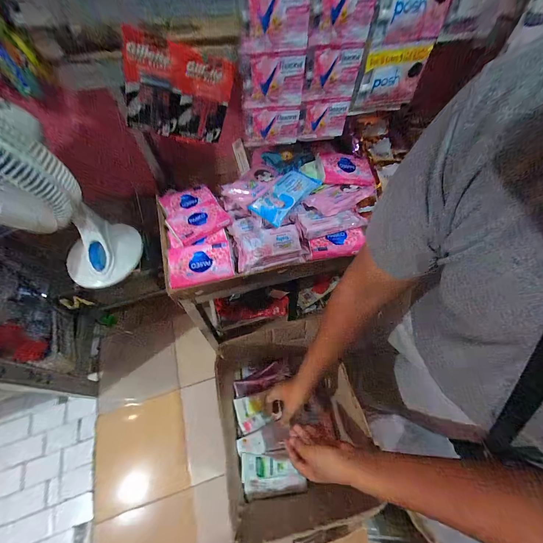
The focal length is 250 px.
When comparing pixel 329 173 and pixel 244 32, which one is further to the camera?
pixel 329 173

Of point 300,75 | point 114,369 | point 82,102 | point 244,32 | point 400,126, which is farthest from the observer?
point 114,369

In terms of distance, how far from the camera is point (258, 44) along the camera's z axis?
1.284ft

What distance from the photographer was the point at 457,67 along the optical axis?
0.511 meters

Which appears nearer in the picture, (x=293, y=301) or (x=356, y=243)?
(x=356, y=243)

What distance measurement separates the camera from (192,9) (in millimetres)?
461

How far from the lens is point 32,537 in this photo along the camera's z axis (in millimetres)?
974

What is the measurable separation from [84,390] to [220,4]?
150.9 centimetres

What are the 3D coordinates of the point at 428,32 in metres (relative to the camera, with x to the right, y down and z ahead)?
(0.282, -0.431, 0.444)

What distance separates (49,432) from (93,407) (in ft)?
0.725

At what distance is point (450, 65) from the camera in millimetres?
507

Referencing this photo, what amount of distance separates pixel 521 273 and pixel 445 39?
1.722ft

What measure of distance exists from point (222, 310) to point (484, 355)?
2.855 feet

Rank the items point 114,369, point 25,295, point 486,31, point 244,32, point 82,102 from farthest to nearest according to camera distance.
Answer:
point 114,369 → point 25,295 → point 82,102 → point 486,31 → point 244,32

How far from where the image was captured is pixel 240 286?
2.250 feet

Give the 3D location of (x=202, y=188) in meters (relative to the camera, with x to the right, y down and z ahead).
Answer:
(-0.223, -0.269, 0.801)

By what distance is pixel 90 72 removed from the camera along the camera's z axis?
452 millimetres

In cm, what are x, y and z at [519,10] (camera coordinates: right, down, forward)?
(46.3, -48.8, 46.2)

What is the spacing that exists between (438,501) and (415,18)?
0.751m

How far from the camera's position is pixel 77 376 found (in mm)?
1175

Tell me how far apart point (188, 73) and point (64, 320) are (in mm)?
1195

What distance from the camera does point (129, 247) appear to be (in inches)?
36.56

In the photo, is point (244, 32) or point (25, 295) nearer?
point (244, 32)
